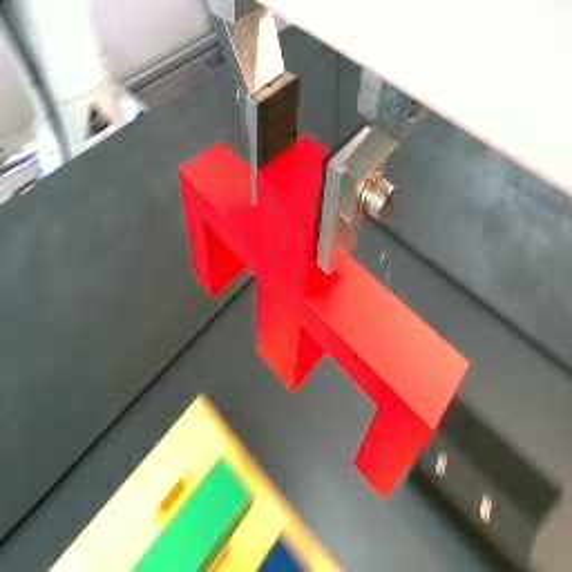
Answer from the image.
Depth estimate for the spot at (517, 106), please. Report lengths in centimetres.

Looks like 6.3 centimetres.

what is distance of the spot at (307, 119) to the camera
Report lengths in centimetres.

It's roughly 55.9 centimetres from the lens.

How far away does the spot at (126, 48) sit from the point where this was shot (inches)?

About 30.6 inches from the camera.

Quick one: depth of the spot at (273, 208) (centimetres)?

Close to 14.4 centimetres.

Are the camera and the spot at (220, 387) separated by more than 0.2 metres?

Yep

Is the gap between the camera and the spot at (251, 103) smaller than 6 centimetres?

Nope

